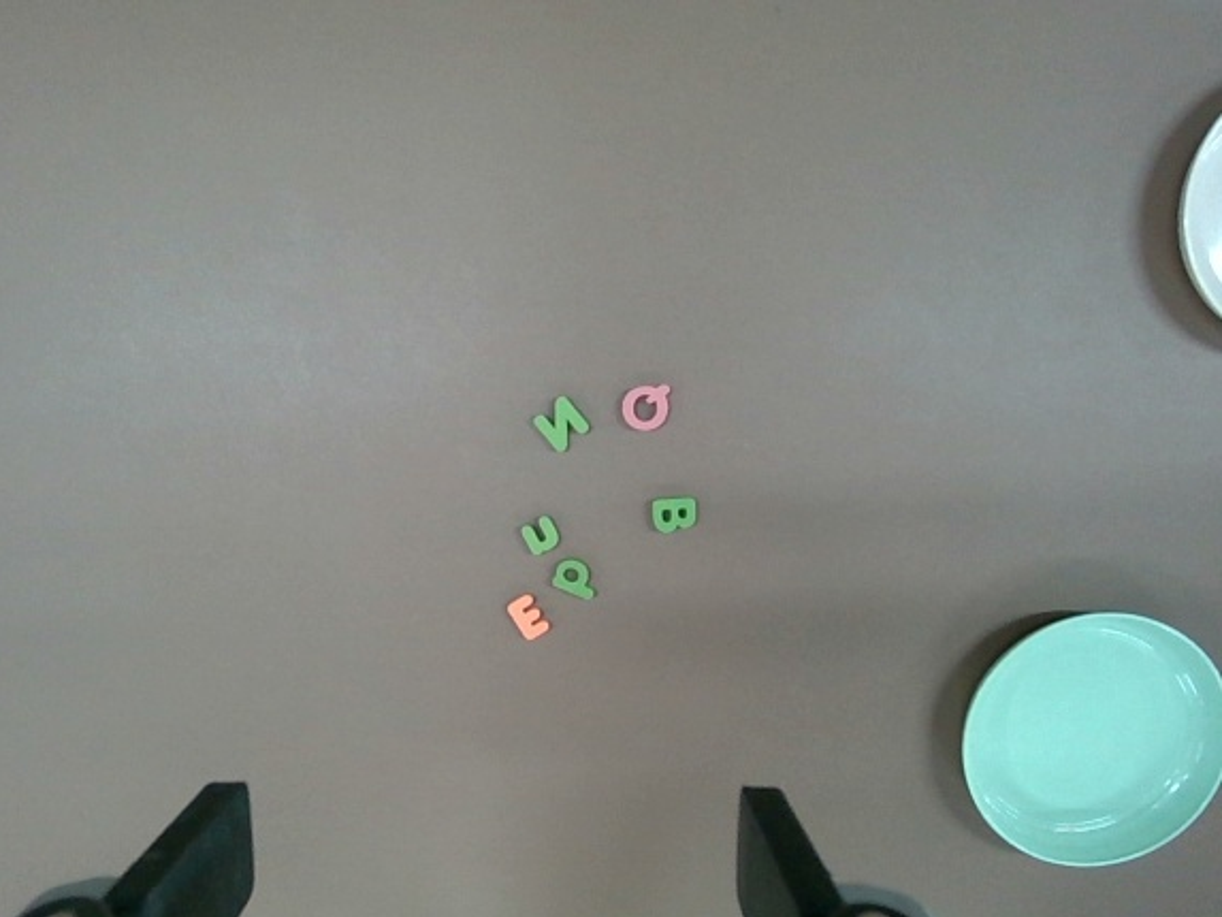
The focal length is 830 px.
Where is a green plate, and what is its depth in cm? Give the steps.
Position in the image: (1090, 745)
Endpoints: (1091, 615), (1091, 864)
Apparent size = 864 - 615 = 249 px
True size ~ 19.4 cm
Depth = focal length * true size / apparent size = 830 * 19.4 / 249 = 64.7 cm
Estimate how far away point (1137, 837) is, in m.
0.630
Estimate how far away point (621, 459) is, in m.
0.613
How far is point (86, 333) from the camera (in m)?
0.606
